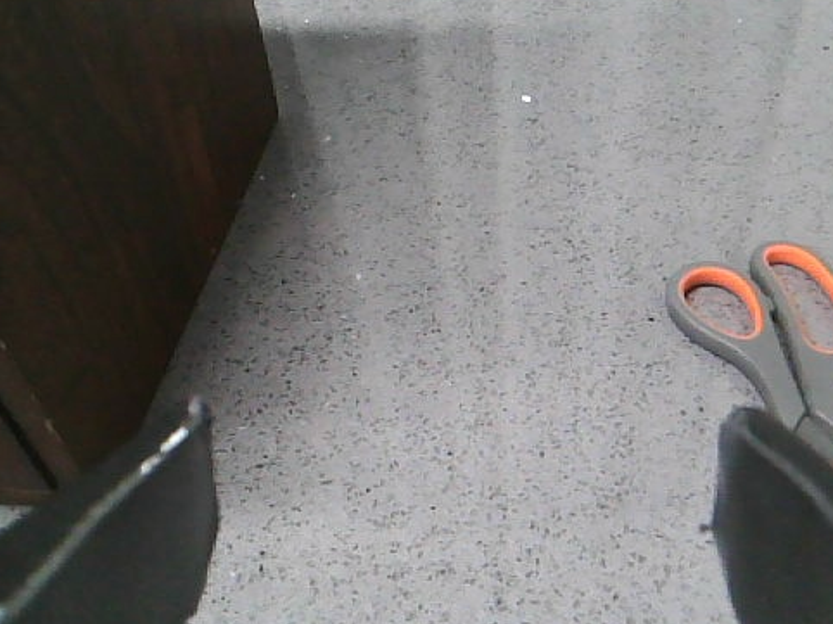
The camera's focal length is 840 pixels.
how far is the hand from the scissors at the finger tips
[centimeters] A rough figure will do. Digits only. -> 25
